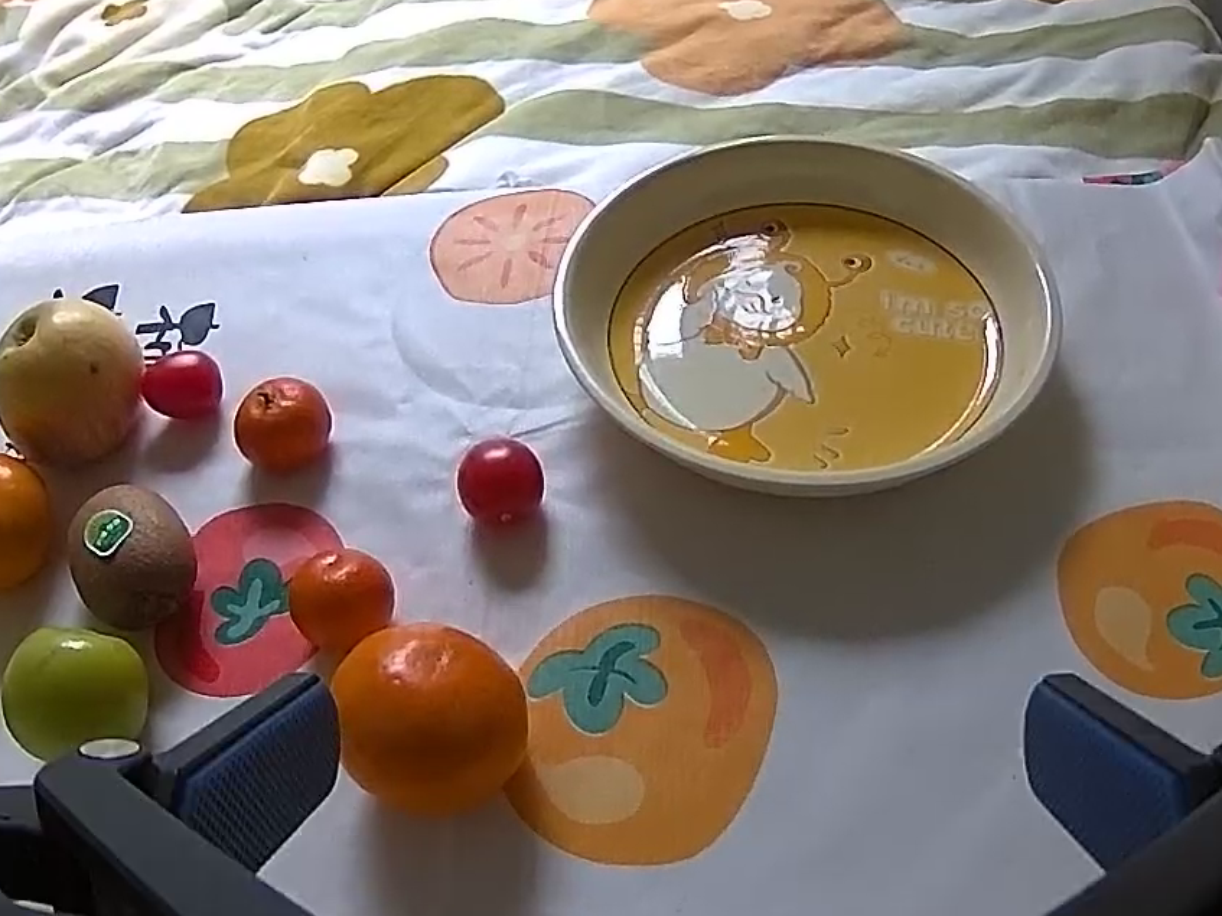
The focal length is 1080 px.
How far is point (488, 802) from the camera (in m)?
0.328
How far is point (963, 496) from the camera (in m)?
0.394
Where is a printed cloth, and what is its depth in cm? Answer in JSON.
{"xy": [892, 698], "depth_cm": 34.5}
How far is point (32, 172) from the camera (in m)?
0.931
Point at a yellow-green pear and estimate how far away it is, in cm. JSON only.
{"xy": [65, 381], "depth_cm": 39.3}
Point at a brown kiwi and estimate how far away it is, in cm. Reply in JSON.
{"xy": [130, 554], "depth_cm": 35.2}
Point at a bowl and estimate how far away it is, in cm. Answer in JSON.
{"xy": [582, 331], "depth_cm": 42.3}
